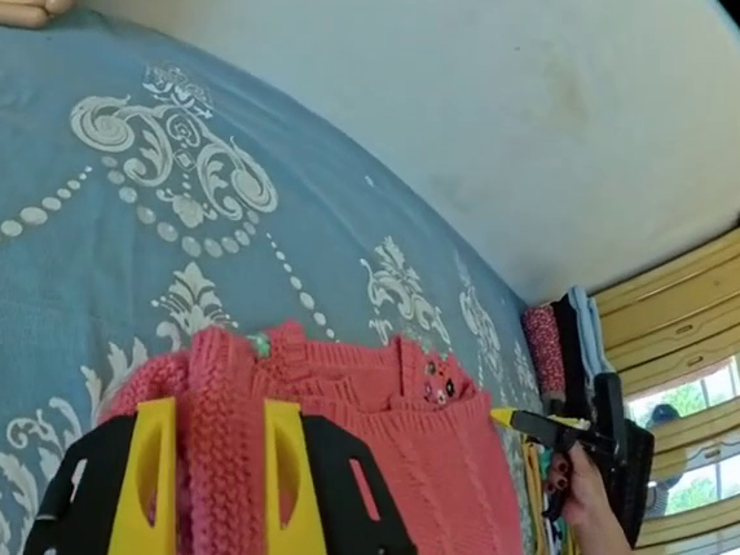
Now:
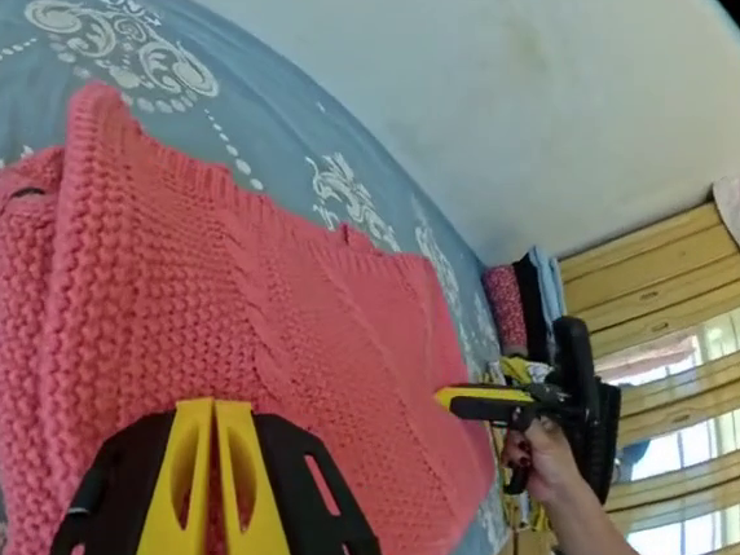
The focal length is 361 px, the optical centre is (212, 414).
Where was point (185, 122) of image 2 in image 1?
[252, 260]
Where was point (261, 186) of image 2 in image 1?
[324, 319]
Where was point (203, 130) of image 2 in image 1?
[269, 265]
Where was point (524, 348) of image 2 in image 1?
[562, 394]
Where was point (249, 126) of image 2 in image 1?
[308, 238]
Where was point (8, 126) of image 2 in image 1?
[89, 317]
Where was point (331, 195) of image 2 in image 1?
[385, 299]
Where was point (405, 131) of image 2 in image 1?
[449, 186]
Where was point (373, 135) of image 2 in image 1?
[417, 192]
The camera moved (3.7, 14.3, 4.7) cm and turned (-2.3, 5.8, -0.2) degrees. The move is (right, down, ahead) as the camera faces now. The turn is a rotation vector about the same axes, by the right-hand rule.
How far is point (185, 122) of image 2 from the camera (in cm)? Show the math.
Match in image 1: (252, 260)
Lens distortion: too large to triangulate
Depth ≈ 33.4 cm
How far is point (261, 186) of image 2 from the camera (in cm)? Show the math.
Match in image 1: (324, 319)
Lens distortion: too large to triangulate
Depth ≈ 38.9 cm
